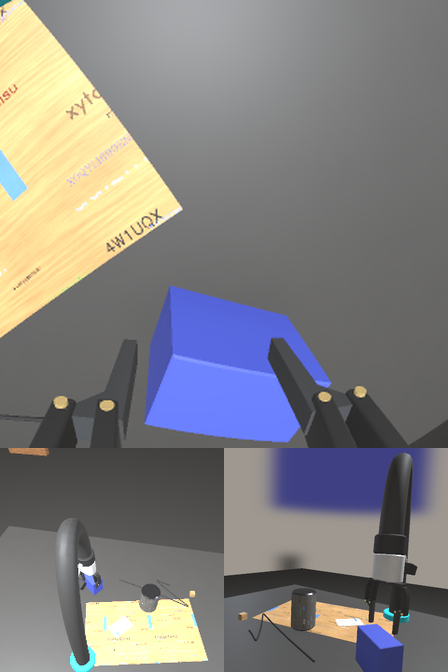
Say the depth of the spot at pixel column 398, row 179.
About 0.215 meters
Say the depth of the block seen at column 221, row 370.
About 0.130 meters
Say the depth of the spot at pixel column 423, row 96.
About 0.206 meters
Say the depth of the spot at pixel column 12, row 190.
About 0.165 meters
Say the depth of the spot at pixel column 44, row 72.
About 0.154 meters
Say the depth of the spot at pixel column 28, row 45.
About 0.148 meters
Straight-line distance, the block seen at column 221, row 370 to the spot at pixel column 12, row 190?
About 0.165 meters
